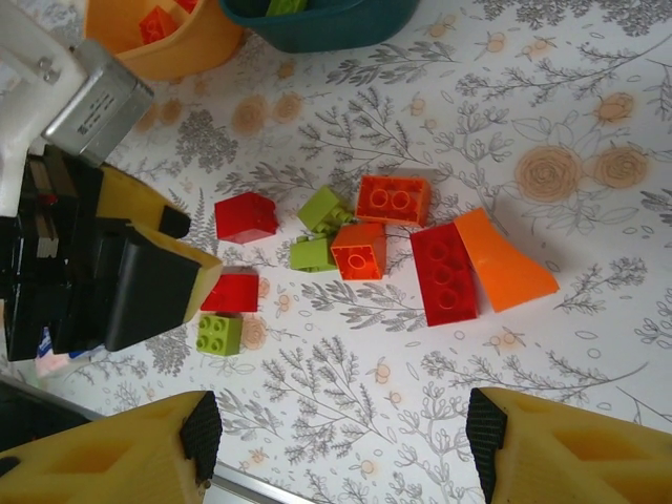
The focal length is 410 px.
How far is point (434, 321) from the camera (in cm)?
26.5
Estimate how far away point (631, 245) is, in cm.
24.4
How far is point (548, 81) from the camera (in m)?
0.275
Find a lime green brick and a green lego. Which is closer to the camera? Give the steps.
Lime green brick: pixel (311, 256), depth: about 29.9 cm
Green lego: pixel (221, 333), depth: about 34.0 cm
Compare the depths: 29.9 < 34.0
Closer: lime green brick
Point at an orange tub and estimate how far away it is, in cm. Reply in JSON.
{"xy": [206, 39], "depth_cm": 36.4}
